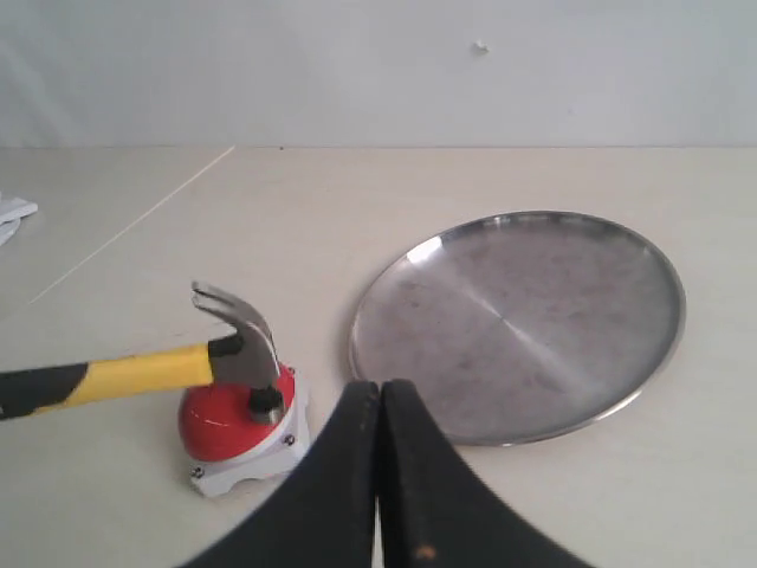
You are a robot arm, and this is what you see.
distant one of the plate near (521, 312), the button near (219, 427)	plate
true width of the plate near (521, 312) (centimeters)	25.6
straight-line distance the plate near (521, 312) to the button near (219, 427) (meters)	0.242
